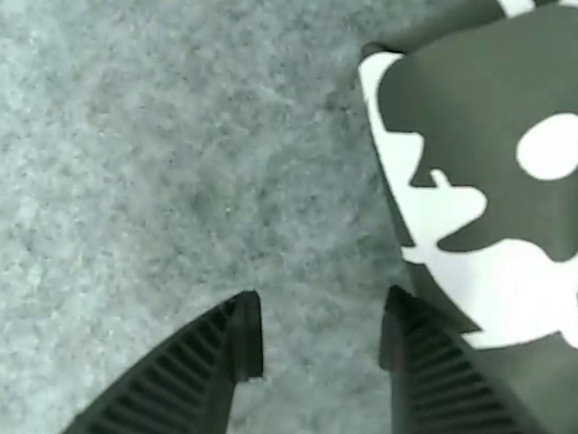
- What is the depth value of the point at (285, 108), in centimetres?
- Its depth is about 12.8 centimetres.
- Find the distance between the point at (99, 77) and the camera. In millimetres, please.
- About 129 millimetres from the camera.
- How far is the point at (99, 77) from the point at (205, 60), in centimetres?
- Estimated: 2.5 centimetres.
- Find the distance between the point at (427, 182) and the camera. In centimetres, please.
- Its depth is about 10.1 centimetres.
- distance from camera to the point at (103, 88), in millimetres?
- Estimated at 130 millimetres.
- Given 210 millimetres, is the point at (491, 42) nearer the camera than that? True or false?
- True.
